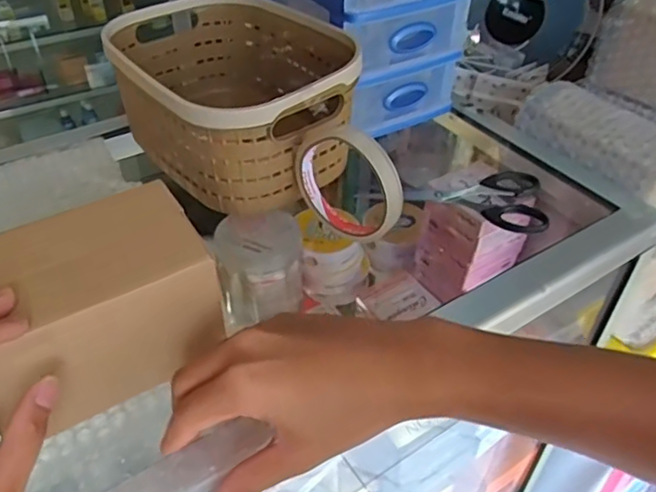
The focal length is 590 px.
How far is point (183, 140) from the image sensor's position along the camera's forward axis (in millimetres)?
441

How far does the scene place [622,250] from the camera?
0.51m

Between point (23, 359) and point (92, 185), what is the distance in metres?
0.21

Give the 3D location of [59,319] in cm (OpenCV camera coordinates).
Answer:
(-13.3, 3.6, 29.2)

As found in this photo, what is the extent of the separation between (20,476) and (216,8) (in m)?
0.44

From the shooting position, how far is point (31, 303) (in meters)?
0.29

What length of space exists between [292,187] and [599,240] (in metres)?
0.28

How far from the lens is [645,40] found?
1.758 feet

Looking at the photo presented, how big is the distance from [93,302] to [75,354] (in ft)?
0.09

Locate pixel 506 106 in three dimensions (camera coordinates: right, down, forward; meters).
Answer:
(0.213, -0.169, 0.712)

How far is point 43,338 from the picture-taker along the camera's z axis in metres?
0.29

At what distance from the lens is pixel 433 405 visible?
0.28 metres

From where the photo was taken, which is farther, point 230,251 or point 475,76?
point 475,76

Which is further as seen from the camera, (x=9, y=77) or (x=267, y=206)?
(x=9, y=77)

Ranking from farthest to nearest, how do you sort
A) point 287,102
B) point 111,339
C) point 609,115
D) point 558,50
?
point 558,50
point 609,115
point 287,102
point 111,339

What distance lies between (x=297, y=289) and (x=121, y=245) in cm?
35.4

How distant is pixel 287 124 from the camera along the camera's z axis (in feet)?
1.39

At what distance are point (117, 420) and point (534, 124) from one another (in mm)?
444

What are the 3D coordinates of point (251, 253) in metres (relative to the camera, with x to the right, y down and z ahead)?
(-0.076, 0.007, 0.587)

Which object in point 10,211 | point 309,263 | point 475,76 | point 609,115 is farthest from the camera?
point 475,76

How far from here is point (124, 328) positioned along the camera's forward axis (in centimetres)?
31.3

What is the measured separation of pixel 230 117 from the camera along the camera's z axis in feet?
1.35

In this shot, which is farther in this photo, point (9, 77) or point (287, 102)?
point (9, 77)
